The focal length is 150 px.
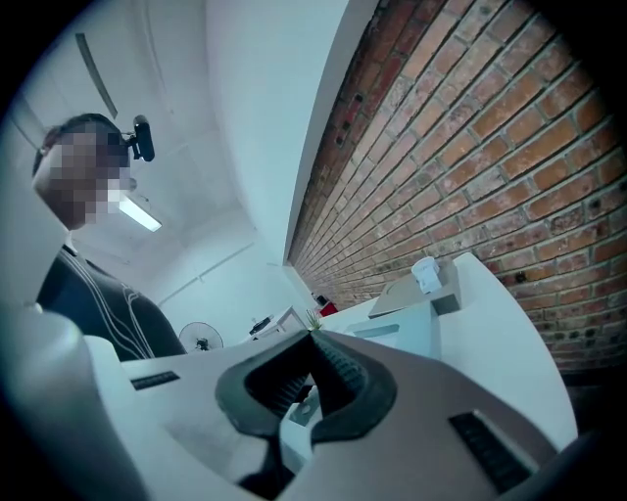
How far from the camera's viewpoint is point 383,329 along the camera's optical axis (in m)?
0.296

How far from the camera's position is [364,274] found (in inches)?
35.71

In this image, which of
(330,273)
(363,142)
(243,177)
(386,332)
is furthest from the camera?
(243,177)

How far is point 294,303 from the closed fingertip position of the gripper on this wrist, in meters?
2.521

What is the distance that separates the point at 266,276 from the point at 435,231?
8.217ft

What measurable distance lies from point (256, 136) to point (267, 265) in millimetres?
2121

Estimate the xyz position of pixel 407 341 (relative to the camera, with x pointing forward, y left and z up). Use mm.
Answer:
(199, -153, -149)

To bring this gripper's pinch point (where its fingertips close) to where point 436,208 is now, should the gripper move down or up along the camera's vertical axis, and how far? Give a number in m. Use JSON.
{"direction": "up", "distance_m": 0.186}

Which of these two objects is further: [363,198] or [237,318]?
[237,318]

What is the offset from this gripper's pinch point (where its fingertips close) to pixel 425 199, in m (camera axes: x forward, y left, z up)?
(0.287, -0.363, 0.220)

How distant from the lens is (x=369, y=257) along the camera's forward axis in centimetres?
78.9

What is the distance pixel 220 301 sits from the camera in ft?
7.356

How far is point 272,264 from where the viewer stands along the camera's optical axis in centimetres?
260.5

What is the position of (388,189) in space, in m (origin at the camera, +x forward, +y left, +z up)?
(0.490, -0.274, 0.229)

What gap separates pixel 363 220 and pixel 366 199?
0.373 ft

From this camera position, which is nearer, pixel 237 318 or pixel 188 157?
pixel 188 157

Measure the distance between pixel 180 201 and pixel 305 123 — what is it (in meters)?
2.587

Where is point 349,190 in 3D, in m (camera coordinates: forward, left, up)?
(0.655, -0.164, 0.286)

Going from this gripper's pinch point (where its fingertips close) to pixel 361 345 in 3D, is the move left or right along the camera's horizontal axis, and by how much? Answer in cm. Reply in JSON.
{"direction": "right", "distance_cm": 3.6}

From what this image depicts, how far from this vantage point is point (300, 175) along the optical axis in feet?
2.306

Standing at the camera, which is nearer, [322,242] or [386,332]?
[386,332]

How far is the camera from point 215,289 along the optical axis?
2.284 m

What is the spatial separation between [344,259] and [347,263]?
0.035 m

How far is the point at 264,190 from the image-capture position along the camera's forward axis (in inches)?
46.81

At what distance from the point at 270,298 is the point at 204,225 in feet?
6.582

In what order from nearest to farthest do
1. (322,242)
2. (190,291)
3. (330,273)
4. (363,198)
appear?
(363,198)
(322,242)
(330,273)
(190,291)

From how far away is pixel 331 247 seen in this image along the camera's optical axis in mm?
1087
